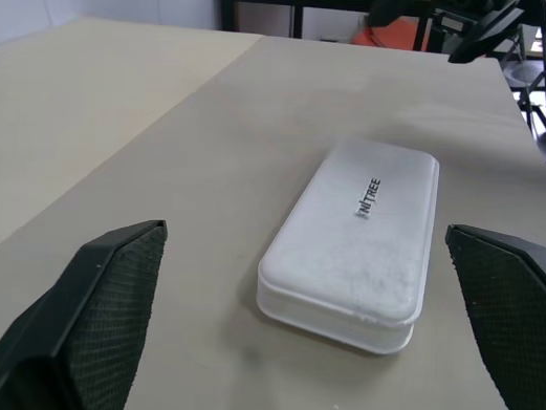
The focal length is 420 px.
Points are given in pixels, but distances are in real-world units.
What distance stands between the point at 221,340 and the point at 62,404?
145 millimetres

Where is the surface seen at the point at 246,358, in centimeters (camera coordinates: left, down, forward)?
(1.2, 7.2, 19.2)

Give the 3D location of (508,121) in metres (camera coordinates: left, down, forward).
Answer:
(-0.253, -0.090, 0.437)

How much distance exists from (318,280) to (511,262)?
0.130 meters

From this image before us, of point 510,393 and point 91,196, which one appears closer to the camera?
point 510,393

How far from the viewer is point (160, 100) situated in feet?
1.573

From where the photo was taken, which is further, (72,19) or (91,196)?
(72,19)

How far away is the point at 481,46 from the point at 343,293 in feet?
0.770

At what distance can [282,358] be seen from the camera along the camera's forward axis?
0.633 ft

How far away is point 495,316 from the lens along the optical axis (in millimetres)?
80

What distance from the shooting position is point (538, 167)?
35.0 cm

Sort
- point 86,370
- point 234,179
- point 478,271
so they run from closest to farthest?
point 86,370 → point 478,271 → point 234,179

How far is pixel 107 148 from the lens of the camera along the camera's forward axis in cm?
37.9

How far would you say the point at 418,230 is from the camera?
238mm

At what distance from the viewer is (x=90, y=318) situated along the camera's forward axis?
0.210ft

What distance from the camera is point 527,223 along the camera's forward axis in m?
0.284

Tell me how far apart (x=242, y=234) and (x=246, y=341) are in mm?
83

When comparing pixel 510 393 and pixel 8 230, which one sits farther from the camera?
pixel 8 230

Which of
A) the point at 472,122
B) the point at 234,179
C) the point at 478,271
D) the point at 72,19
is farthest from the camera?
the point at 72,19

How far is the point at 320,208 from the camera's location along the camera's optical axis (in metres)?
0.251

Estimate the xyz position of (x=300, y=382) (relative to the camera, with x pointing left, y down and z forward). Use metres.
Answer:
(-0.012, 0.079, 0.182)

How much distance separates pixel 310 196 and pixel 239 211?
0.056m

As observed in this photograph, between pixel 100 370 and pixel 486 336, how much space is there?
0.244 feet
